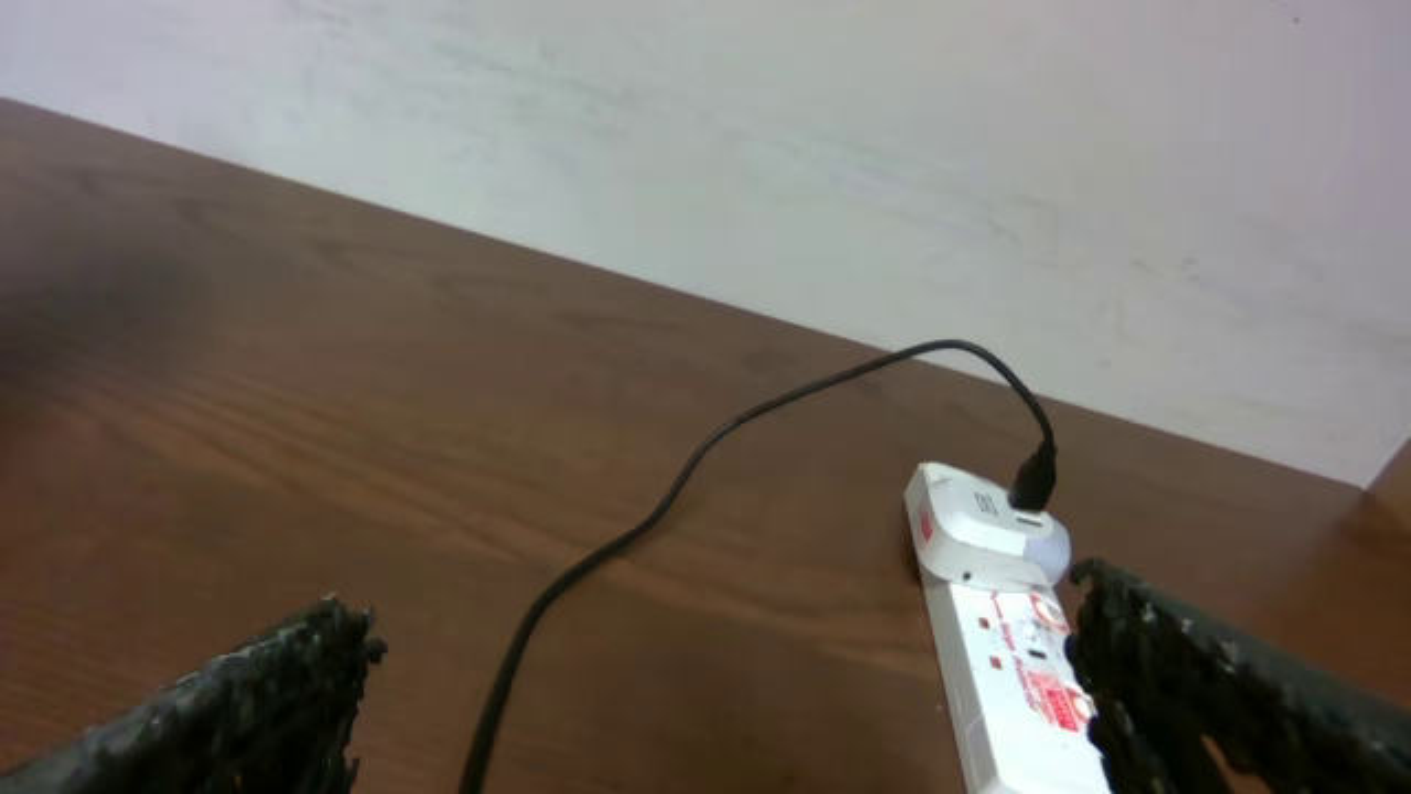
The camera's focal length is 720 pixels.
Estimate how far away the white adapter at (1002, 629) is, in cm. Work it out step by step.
Actual span ≈ 5.8 cm
Edge pixels: (936, 643), (1064, 617)
Span in the image = √((1064 - 936)² + (643 - 617)²) = 131 px
Depth = focal length × actual span / span in the image = 720 × 5.8 / 131 = 31.9 cm
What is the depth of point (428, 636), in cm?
26.9
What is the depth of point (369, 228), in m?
0.548
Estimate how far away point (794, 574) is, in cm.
34.1
